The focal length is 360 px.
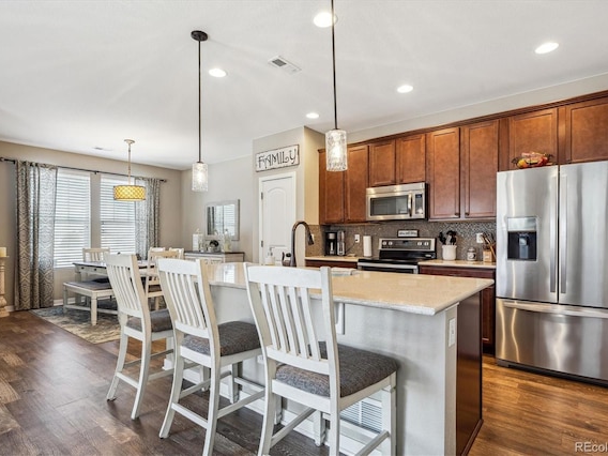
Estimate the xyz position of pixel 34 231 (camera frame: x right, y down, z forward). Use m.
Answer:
(-4.24, 0.06, 5.63)

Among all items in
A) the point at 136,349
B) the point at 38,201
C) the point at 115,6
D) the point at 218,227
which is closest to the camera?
the point at 115,6

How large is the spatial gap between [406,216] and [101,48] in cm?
339

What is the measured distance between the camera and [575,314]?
2.90m

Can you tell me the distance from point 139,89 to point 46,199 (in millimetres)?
3519

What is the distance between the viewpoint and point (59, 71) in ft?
10.3

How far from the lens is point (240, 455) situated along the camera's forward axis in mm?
1935

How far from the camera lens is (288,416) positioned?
2.24m

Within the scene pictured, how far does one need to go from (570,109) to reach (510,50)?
99cm

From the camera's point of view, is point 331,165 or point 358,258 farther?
point 358,258

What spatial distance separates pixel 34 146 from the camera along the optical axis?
574cm

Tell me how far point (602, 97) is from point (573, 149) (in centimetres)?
46

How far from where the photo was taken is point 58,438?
6.87 ft

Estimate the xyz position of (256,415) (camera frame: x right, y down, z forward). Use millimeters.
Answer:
(-314, 1236, 2363)

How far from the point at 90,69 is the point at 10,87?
1.09 metres

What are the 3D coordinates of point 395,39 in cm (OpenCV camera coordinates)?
(68, -140, 266)

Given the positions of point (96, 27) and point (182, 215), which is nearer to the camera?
point (96, 27)

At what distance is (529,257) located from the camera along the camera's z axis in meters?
3.17

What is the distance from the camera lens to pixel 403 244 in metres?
4.57

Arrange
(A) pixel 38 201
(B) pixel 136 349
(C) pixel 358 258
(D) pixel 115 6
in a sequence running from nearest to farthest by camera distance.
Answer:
(D) pixel 115 6, (B) pixel 136 349, (C) pixel 358 258, (A) pixel 38 201

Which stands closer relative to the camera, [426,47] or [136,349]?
[426,47]

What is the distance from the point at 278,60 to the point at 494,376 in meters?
3.22

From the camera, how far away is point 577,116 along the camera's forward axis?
10.7ft
